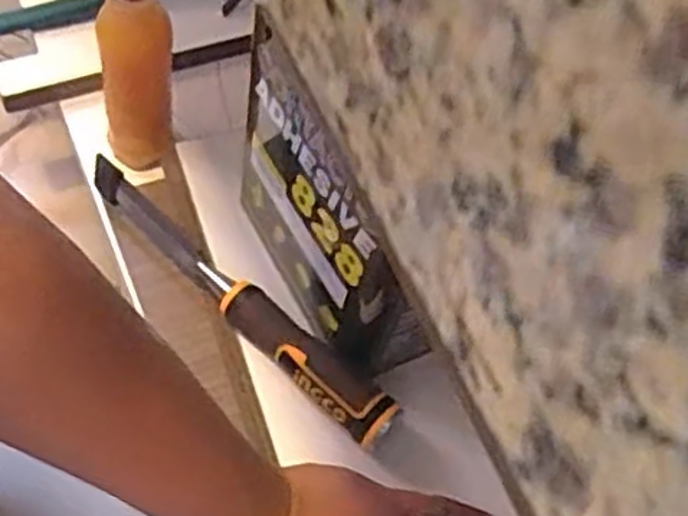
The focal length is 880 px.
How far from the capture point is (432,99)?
0.067m

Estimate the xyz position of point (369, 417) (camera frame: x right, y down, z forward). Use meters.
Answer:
(0.014, 0.094, 0.516)

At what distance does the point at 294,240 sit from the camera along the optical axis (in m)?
0.546

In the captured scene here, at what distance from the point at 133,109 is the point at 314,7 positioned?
584 millimetres

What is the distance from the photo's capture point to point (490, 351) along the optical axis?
0.070 m

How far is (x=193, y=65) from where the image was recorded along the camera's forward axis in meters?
0.754

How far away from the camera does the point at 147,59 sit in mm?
598

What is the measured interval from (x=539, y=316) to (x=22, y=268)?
0.295m

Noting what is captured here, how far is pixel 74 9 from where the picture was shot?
0.742m

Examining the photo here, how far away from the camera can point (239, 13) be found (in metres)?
0.754

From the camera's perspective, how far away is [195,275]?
0.599m

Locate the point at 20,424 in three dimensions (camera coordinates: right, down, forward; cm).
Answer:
(-13.7, 7.1, 35.8)

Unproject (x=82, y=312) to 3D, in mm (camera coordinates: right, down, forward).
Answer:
(-106, 22, 347)

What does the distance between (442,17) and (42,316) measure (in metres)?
0.300

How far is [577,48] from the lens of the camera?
0.165 feet

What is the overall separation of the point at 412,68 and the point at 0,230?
11.14 inches

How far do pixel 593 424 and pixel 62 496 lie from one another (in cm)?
67.9
